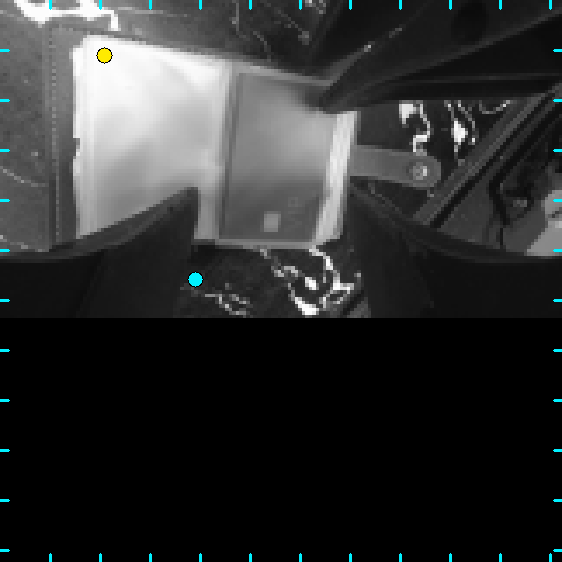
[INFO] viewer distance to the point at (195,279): 16.5 cm.
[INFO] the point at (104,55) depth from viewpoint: 11.6 cm.
